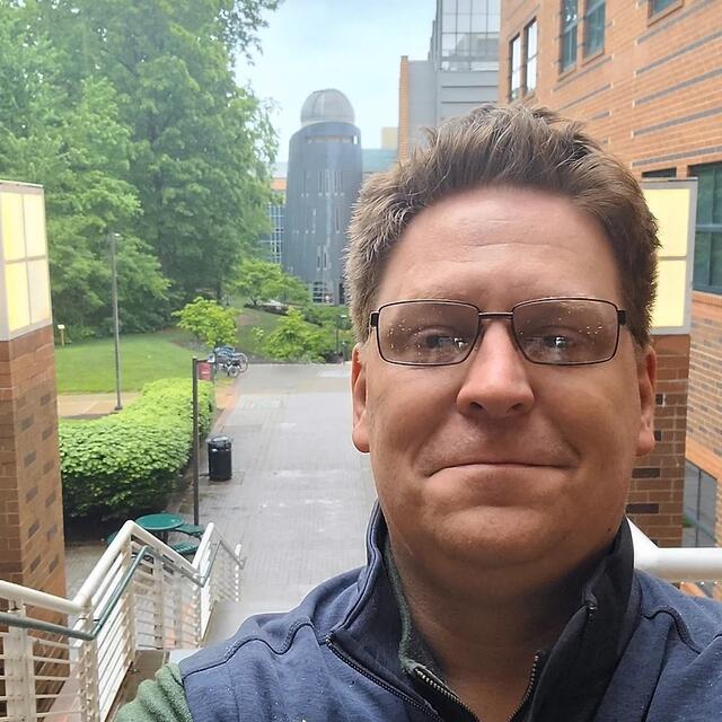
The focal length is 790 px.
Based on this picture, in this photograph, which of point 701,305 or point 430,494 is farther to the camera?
point 701,305

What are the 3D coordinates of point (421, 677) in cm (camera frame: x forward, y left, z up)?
(94, -7, -38)

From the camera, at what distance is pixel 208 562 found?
21.7 feet

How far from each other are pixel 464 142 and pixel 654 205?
3.04 metres

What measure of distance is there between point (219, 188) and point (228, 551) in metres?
23.2

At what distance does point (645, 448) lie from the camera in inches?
43.0

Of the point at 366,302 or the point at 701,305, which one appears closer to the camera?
the point at 366,302

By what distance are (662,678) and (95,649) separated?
3344mm

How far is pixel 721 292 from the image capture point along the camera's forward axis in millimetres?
6230

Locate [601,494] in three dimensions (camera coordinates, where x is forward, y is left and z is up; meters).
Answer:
(0.94, -0.29, -0.16)

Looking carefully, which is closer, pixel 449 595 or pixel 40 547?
pixel 449 595

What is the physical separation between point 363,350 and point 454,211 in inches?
9.5

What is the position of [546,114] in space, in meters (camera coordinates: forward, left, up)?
(1.14, -0.27, 0.36)

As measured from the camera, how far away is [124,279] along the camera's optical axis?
2642 cm

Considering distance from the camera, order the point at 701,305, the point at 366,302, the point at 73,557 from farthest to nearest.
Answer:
the point at 73,557 > the point at 701,305 > the point at 366,302

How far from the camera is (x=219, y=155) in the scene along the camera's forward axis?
29359 mm

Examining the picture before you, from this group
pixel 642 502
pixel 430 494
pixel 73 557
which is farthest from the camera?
pixel 73 557

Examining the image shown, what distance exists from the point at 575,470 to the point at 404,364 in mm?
244

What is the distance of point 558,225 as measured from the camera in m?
1.03

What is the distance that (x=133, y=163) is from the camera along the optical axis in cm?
2836

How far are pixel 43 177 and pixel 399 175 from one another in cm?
2388

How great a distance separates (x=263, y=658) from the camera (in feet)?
3.17

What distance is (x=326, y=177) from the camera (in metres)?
38.6
